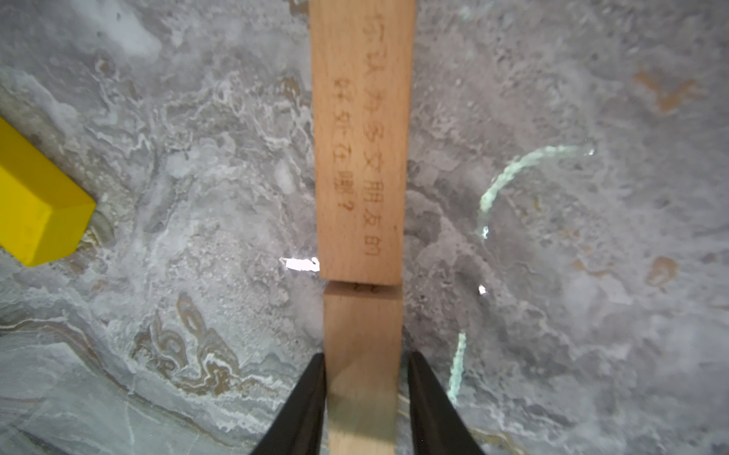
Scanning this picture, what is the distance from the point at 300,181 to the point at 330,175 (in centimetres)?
2.1

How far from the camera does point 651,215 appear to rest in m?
0.072

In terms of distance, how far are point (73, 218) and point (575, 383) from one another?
0.190 m

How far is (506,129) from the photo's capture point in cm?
7.2

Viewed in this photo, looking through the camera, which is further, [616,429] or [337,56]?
[616,429]

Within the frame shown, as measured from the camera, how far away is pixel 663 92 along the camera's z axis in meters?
0.064

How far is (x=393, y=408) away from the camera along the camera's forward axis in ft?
0.279

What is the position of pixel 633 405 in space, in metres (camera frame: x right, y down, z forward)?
(0.092, 0.058, 0.088)

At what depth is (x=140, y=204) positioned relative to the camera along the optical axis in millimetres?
97

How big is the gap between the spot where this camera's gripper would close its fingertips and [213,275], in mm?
68

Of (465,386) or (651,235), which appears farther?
(465,386)

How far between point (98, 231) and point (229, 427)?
3.93 inches

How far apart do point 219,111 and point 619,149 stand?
0.118 metres

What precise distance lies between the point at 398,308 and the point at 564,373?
6.6cm

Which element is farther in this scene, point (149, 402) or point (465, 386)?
point (149, 402)

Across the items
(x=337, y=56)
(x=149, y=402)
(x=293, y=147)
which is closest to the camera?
(x=337, y=56)

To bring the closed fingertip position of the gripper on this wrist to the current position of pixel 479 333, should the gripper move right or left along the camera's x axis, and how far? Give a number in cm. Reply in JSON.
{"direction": "right", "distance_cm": 4.0}

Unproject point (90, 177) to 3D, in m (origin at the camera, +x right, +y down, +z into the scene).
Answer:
(-0.105, -0.016, 0.098)

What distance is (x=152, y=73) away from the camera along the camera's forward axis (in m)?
0.083

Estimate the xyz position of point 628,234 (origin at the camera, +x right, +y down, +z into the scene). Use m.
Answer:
(0.077, 0.003, 0.074)

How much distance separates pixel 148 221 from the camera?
0.324ft

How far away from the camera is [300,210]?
0.288 ft

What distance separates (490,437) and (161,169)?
0.156 metres

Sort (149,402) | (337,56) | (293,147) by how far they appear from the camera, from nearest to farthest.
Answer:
(337,56) → (293,147) → (149,402)

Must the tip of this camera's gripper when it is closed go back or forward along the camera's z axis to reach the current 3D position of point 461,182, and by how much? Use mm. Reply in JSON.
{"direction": "back", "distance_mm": 18}

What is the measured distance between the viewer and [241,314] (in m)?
0.103

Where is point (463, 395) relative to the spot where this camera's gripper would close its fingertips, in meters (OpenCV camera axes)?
(0.037, 0.010, 0.002)
